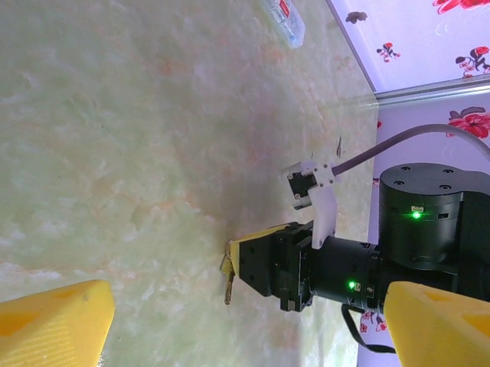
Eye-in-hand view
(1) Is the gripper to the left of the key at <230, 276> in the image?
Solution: no
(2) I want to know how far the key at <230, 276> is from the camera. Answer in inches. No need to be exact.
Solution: 13 in
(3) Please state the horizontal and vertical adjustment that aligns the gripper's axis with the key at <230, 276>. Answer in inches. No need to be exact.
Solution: 1 in left, 7 in down
